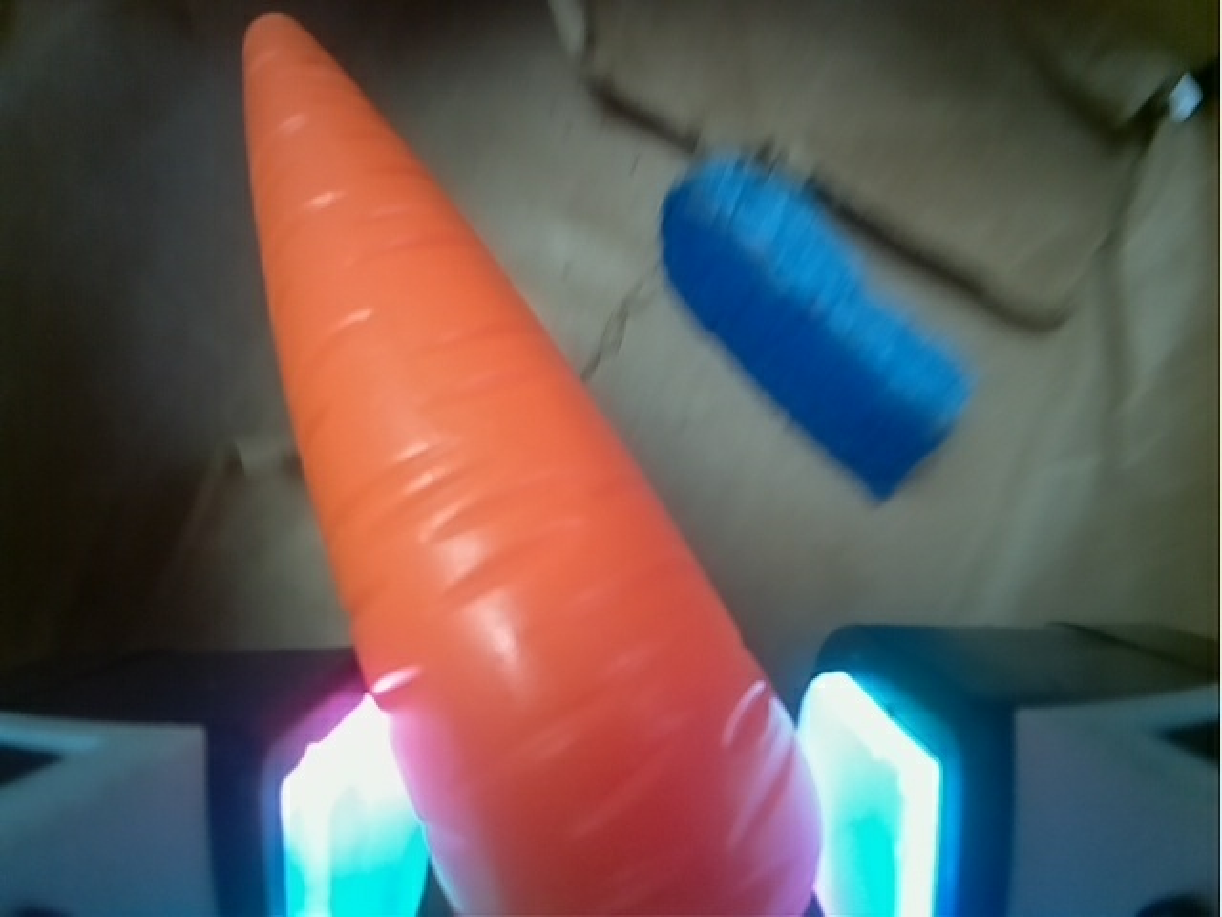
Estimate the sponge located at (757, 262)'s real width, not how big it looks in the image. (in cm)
3.0 cm or so.

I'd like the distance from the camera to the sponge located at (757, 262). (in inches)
4.7 in or so.

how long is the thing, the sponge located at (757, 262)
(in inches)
I'd put the sponge located at (757, 262) at 2.7 in.

